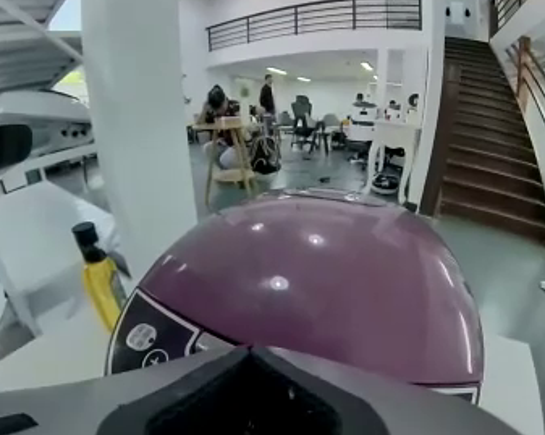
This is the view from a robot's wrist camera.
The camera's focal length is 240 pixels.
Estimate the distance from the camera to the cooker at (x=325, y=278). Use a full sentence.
The cooker at (x=325, y=278) has a depth from the camera of 0.5 feet.

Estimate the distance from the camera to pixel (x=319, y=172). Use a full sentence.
Pixel (x=319, y=172) has a depth from the camera of 10.9 feet.

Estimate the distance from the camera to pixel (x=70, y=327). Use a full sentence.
Pixel (x=70, y=327) has a depth from the camera of 1.1 feet.

